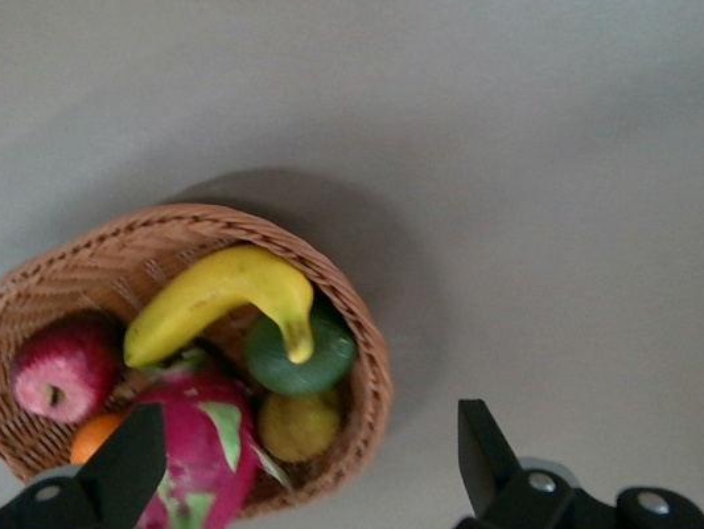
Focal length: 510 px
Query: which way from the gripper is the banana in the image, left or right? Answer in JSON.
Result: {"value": "left"}
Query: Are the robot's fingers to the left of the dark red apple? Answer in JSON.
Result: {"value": false}
